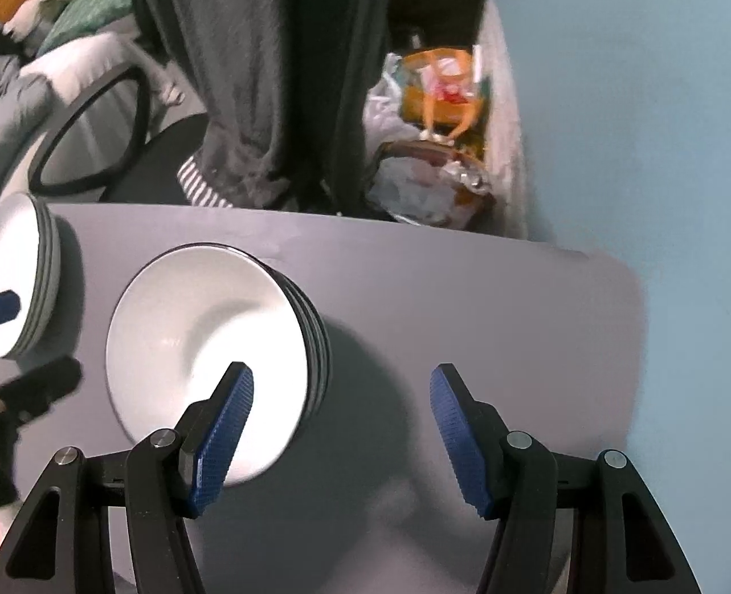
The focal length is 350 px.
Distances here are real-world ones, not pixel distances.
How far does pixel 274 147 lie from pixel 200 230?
175mm

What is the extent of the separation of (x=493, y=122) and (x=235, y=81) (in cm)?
55.9

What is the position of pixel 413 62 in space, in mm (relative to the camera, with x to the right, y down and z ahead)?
(124, -555, 701)

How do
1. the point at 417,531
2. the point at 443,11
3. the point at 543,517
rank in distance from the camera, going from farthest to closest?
1. the point at 443,11
2. the point at 417,531
3. the point at 543,517

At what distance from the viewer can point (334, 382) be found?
0.22 meters

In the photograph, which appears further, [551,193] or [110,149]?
[110,149]

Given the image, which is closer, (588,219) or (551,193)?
(588,219)

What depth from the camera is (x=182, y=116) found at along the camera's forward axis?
3.341ft

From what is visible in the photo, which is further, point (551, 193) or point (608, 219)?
point (551, 193)

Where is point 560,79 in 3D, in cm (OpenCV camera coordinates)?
(25.7, -27.4, 33.8)

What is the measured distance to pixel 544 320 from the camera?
8.49 inches

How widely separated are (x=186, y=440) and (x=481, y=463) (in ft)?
0.24

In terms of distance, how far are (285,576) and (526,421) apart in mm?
212

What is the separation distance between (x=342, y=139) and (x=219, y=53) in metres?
0.23

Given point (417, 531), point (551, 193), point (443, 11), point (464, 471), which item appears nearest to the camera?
point (464, 471)

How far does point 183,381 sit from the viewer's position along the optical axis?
183mm

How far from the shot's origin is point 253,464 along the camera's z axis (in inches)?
5.35

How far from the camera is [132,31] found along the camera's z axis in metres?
0.82

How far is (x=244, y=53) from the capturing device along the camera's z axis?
0.27m

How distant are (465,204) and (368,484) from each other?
23.04 inches

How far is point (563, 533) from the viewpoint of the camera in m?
0.19

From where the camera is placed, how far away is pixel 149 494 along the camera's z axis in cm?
5.5

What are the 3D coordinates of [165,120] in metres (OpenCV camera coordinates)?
(-0.727, -0.646, 1.023)
